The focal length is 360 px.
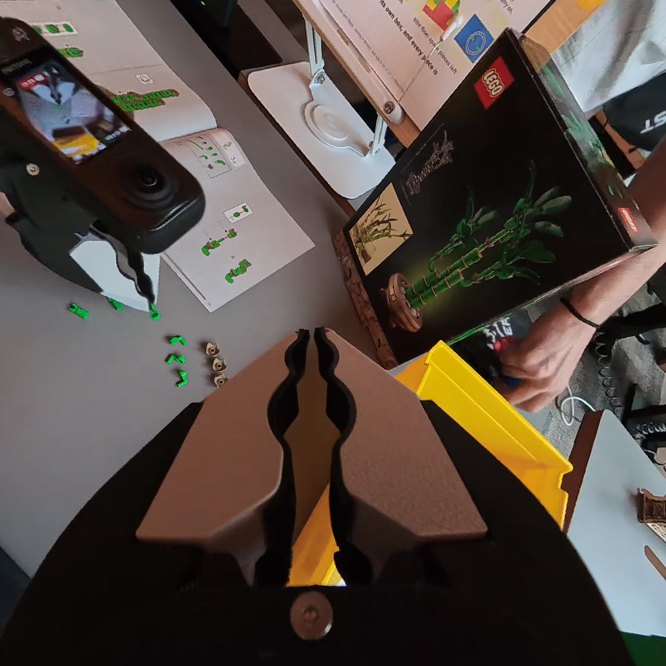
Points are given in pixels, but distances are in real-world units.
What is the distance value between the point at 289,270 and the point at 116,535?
1.308ft

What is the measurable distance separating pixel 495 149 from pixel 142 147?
0.27m

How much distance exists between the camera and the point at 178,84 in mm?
463

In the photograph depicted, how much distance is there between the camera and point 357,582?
0.29 metres

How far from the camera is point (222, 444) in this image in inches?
3.14

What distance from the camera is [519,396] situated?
441 millimetres

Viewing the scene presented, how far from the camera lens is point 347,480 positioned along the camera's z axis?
0.07 m

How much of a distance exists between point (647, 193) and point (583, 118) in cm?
11.8

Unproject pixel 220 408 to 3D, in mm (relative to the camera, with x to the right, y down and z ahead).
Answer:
(-30, 20, 91)

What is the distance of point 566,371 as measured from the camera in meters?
0.42

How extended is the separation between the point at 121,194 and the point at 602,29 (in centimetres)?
67.9

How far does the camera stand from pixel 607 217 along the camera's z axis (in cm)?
26.1

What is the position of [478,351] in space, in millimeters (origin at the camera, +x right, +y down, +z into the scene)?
(208, 30, 529)

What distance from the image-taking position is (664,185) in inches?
14.03

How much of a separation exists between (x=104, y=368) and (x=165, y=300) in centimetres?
8.6

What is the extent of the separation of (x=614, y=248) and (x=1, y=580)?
46.1 centimetres

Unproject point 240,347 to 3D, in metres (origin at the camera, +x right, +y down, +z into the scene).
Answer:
(-0.098, 0.018, 0.371)

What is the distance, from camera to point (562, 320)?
1.248 feet
